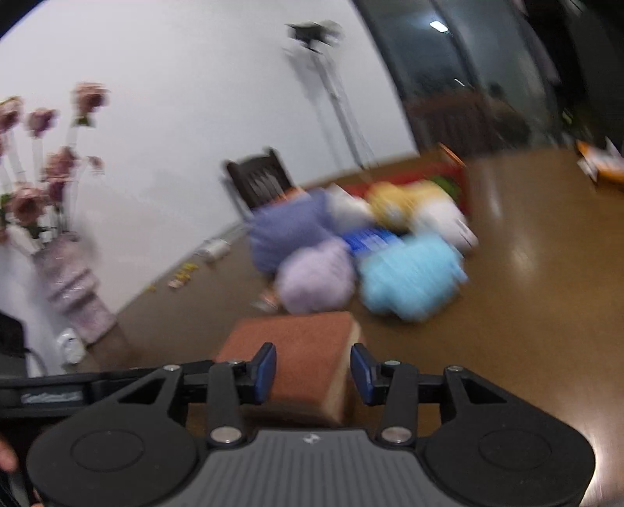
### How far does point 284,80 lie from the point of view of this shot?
about 1.56 meters

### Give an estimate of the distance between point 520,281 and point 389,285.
about 0.11 meters

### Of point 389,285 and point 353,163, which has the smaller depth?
point 389,285

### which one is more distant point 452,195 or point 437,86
point 437,86

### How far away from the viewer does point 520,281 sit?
about 0.19 meters

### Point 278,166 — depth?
about 1.30 meters

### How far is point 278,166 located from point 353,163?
about 0.89 meters

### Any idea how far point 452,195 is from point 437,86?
about 1.91 meters

